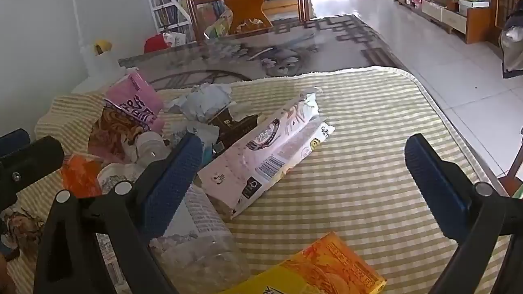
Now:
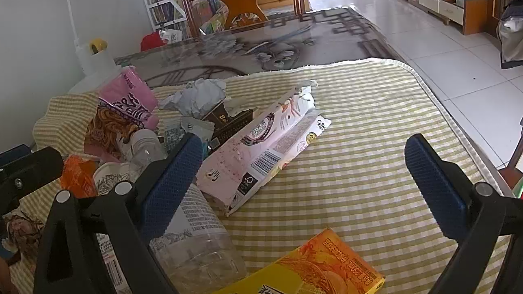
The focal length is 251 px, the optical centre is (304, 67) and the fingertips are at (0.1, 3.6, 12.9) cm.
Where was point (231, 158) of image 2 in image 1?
[236, 162]
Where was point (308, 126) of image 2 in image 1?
[312, 132]
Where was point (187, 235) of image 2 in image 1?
[192, 237]
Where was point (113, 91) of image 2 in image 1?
[119, 92]
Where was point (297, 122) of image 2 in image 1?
[301, 129]
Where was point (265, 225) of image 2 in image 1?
[269, 229]
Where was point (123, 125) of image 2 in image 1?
[128, 126]
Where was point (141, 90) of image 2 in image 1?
[147, 93]
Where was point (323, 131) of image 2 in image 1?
[326, 137]
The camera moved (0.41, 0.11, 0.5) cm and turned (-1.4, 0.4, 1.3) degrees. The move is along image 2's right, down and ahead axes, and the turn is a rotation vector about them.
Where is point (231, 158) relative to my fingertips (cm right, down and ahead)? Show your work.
In image 1: (236, 162)
Lens distortion: small
Without the rotation = (236, 162) rotated by (1.4, -0.4, -1.3) degrees = (237, 157)
Parallax in x = 237 − 231 = 6 px, too small to triangulate
Estimated depth ≈ 21.6 cm
Right of the camera ≈ -6.8 cm
Down from the camera ≈ 8.5 cm
Offset = (right, down, depth) − fingertips = (-6.8, 8.5, 21.6) − (0.1, 3.6, 12.9) = (-6.9, 4.9, 8.7) cm
Would closing now pinch that exact spot? no
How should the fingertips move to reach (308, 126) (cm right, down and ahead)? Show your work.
In image 1: (312, 132)
Lens distortion: small
Without the rotation = (312, 132) rotated by (1.4, -0.4, -1.3) degrees = (312, 125)
Parallax in x = 312 − 308 = 4 px, too small to triangulate
Estimated depth ≈ 26.9 cm
Right of the camera = (x − centre x) × depth / focal length = (308 − 304) × 26.9 / 251 = 0.4 cm
Down from the camera = (y − centre y) × depth / focal length = (126 − 67) × 26.9 / 251 = 6.3 cm
Offset = (right, down, depth) − fingertips = (0.4, 6.3, 26.9) − (0.1, 3.6, 12.9) = (0.3, 2.7, 14.0) cm
Would closing now pinch that exact spot? no
